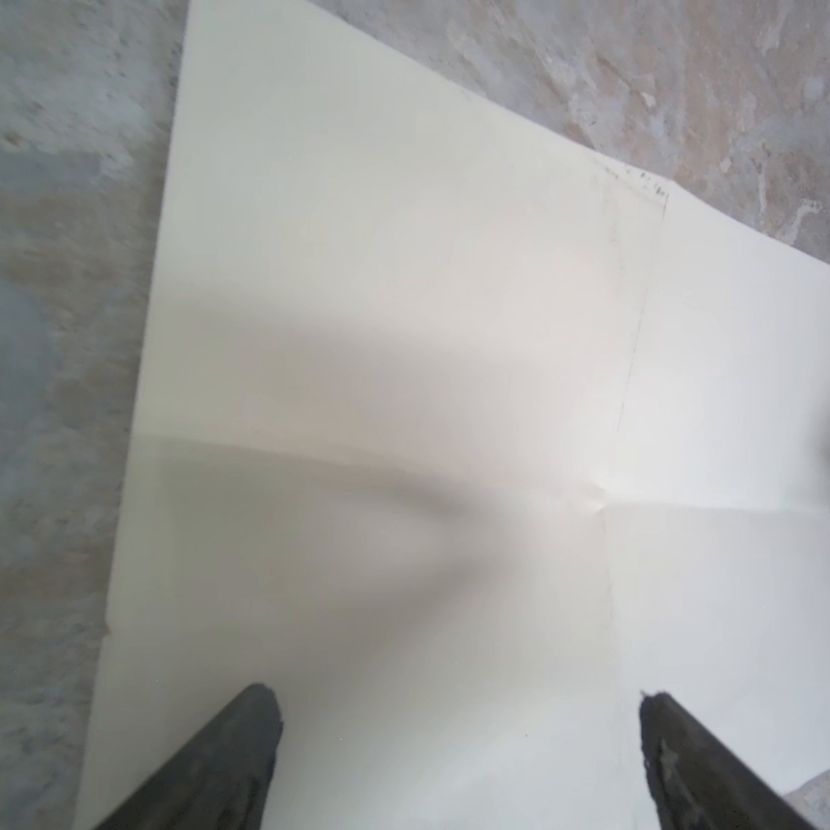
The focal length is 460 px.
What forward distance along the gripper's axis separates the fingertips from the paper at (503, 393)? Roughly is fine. 65 mm
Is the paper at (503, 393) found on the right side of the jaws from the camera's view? Yes
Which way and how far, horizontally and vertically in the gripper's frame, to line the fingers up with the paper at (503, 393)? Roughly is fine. 14 mm to the right, then 39 mm up
